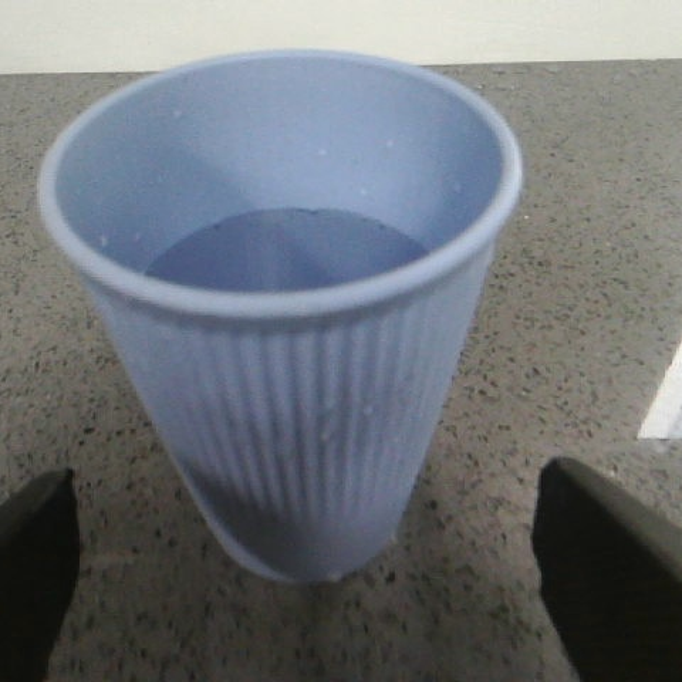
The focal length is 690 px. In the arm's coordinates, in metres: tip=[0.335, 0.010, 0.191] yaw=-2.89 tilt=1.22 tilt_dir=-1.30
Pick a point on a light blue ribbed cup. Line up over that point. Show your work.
Light blue ribbed cup: at (293, 404)
Going straight down, the gripper lands at: (336, 679)
Gap right in the picture ≈ -0.003 m
Gap up in the picture ≈ 0.009 m
Picture right, in the arm's axes = (cos(yaw), sin(yaw)) = (cos(-2.89), sin(-2.89)) = (-0.969, -0.249)
Picture up, in the arm's axes = (-sin(yaw), cos(yaw)) = (0.249, -0.969)
Move = gap right × picture right + gap up × picture up = -0.003 × (-0.969, -0.249) + 0.009 × (0.249, -0.969) = (0.005, -0.008) m
Target = tip + move = (0.335, 0.010) + (0.005, -0.008) = (0.340, 0.002) m
Length of the move = √(0.005² + (-0.008)²) = 0.009 m
Lined up already (within 0.02 m)? 0.009 < 0.02, so yes
